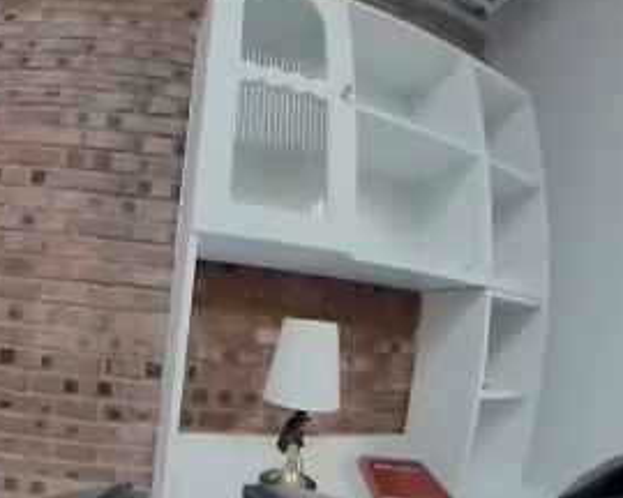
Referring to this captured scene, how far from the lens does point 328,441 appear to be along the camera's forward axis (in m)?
0.871

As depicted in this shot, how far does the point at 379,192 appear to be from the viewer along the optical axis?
1059mm

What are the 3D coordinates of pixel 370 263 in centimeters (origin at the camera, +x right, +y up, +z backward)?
(11.7, -2.8, -72.4)

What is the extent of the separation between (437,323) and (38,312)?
1.053m

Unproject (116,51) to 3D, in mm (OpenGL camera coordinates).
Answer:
(-506, 595, -855)

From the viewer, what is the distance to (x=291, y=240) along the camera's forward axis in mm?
616

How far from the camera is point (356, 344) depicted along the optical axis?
1.029 metres

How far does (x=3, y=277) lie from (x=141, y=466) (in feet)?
2.015

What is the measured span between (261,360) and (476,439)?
0.750 meters

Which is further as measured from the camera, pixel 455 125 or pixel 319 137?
pixel 455 125

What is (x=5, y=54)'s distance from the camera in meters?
0.708

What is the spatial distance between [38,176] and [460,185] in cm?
109.4

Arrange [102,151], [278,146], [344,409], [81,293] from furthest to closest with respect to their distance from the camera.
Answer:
[344,409] → [102,151] → [81,293] → [278,146]

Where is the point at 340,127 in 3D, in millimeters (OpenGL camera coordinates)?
(62, 235, -707)

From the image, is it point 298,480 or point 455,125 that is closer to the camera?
point 298,480

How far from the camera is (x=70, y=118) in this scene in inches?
30.18

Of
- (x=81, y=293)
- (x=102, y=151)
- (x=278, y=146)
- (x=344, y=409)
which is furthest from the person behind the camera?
(x=344, y=409)

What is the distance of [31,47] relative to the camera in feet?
2.444

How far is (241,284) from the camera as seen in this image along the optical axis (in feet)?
2.935

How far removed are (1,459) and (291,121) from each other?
105.3 centimetres

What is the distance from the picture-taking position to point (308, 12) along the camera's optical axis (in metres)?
0.744

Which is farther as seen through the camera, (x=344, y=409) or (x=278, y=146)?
(x=344, y=409)

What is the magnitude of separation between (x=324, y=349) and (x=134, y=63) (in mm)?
911
